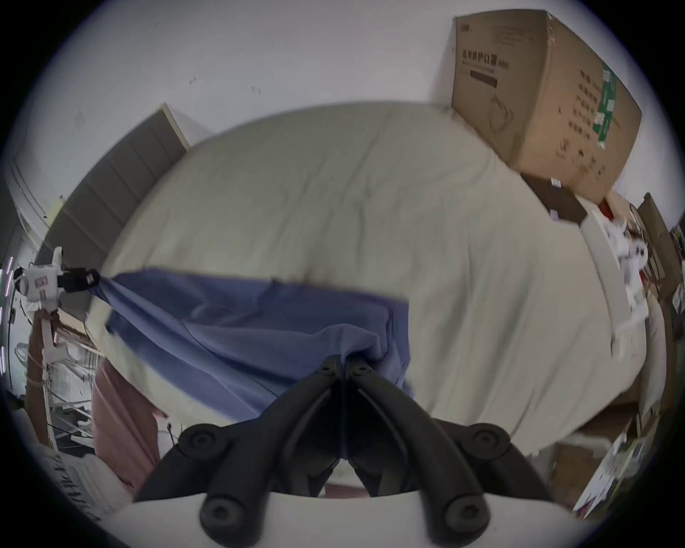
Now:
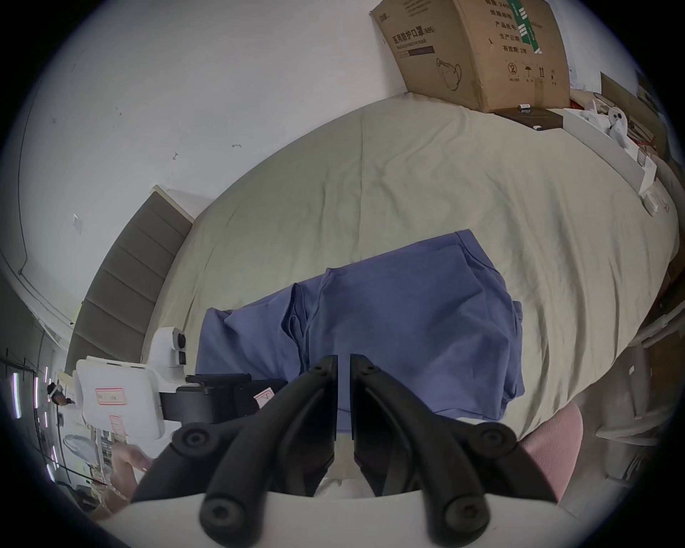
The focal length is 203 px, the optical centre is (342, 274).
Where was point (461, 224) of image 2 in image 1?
[408, 292]
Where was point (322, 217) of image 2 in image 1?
[291, 216]
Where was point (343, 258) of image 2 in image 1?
[289, 274]
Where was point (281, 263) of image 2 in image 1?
[238, 248]
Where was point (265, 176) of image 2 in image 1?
[268, 135]
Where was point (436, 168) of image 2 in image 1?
[423, 214]
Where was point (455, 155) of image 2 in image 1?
[450, 208]
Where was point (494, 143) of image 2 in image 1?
[498, 212]
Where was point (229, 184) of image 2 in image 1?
[235, 125]
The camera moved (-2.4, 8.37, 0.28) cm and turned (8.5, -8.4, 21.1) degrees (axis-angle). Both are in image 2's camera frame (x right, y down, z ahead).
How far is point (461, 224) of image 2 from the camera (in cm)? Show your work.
In image 1: (408, 292)
Lens distortion: too large to triangulate
Estimated depth ≈ 22.9 cm
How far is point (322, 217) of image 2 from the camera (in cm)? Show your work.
In image 1: (291, 216)
Lens distortion: small
With the camera's turn undone = (291, 216) rotated by (-8.5, 8.4, -21.1) degrees = (311, 264)
Parallax in y = 264 − 217 = 47 px
Pixels from centre = 264 − 274 = -10 px
Depth = (focal length × move down − pixels from centre × move ahead) / parallax = (203 × 8.37 − (-10) × 0.28) / 47 = (1699.11 − (-2.8)) / 47 = 1701.91 / 47 = 36.2 cm
